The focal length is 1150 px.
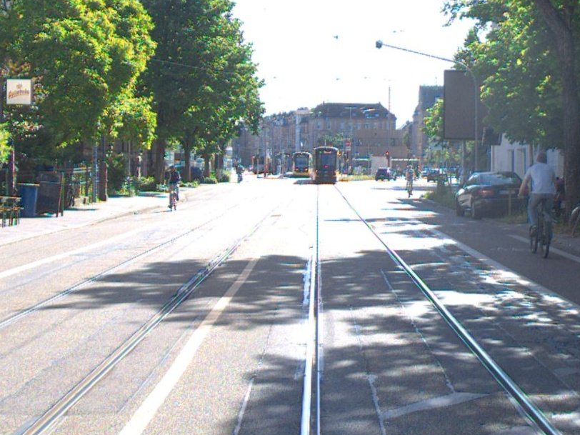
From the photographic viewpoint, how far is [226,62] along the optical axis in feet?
242

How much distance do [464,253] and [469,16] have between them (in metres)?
25.9

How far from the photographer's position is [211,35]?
69.5 meters

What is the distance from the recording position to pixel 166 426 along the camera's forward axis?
275 inches

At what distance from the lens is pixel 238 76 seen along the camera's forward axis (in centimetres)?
7093

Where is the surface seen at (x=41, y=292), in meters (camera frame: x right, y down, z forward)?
(-3.07, 0.88, 14.48)

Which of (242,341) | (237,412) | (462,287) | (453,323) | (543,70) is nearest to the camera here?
(237,412)

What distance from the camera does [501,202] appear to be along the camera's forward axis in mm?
36543

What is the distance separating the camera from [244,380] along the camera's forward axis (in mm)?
8462

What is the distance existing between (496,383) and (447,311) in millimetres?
4483

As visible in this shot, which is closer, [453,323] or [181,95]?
[453,323]

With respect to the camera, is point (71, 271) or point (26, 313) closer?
point (26, 313)

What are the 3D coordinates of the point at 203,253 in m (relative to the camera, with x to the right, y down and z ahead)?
(-1.51, 0.61, 20.38)

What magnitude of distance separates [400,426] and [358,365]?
2.04 m

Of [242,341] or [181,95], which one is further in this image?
[181,95]

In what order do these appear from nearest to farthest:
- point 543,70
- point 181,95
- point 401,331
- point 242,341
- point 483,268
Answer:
point 242,341 → point 401,331 → point 483,268 → point 543,70 → point 181,95

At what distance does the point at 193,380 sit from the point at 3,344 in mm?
2471

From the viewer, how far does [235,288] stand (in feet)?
48.3

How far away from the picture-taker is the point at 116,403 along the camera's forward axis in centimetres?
756

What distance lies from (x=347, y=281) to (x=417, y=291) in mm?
1464

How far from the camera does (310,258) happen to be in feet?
64.4

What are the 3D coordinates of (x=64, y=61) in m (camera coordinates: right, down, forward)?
(-7.95, -5.28, 41.07)

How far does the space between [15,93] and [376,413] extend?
31.0 m
